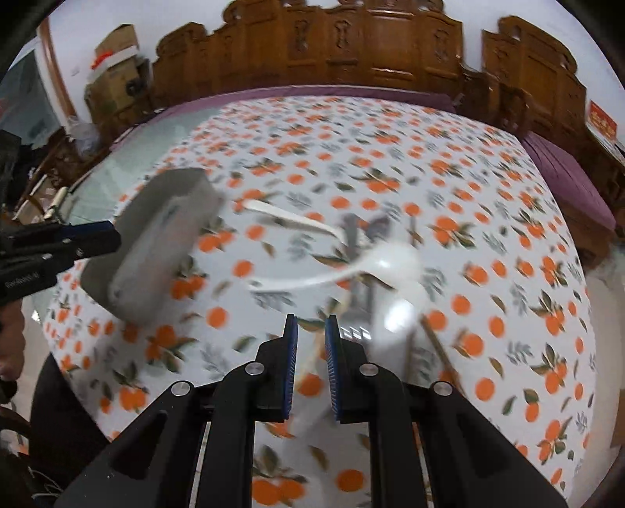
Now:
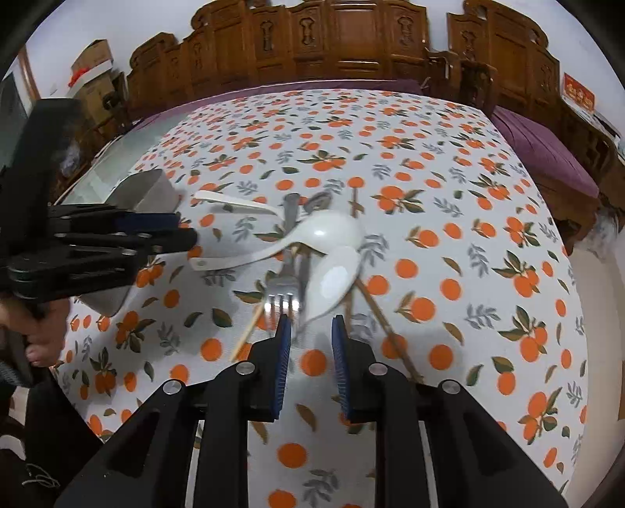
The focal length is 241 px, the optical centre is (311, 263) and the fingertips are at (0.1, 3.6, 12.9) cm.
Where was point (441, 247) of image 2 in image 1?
[490, 284]
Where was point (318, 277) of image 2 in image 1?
[383, 310]
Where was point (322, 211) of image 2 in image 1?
[386, 239]
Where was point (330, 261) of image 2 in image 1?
[397, 295]
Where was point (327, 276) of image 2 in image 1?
[392, 310]
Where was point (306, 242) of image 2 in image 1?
[373, 273]
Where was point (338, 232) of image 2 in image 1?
[403, 265]
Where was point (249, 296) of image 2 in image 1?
[310, 324]
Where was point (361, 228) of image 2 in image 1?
[421, 260]
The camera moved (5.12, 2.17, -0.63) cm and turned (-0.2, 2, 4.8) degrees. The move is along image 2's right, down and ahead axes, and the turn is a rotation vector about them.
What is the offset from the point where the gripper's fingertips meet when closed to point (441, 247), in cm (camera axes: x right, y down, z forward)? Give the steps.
Match in image 1: (490, 284)
Lens distortion: too large to triangulate
Depth by eye ≈ 20.9 cm
Right of the camera ≈ 12.7 cm
Down from the camera ≈ -1.6 cm
From the fingertips = (right, down, depth) - fingertips = (12.7, -1.6, 20.9) - (0.1, 3.6, 12.9) = (12.6, -5.2, 8.0) cm
If I closed now, would that point be between the fingertips? no
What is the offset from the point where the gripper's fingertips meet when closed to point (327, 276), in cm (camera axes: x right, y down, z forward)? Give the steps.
Match in image 1: (392, 310)
Lens distortion: too large to triangulate
Depth by eye ≈ 19.4 cm
Right of the camera = (x - centre x) × depth / focal length = (327 - 311) × 19.4 / 241 = 1.3 cm
Down from the camera = (y - centre y) × depth / focal length = (276 - 263) × 19.4 / 241 = 1.0 cm
From the fingertips = (right, down, depth) - fingertips = (1.3, 1.0, 19.4) - (0.1, 3.6, 12.9) = (1.2, -2.6, 6.5) cm
If I closed now, would that point be between the fingertips? no
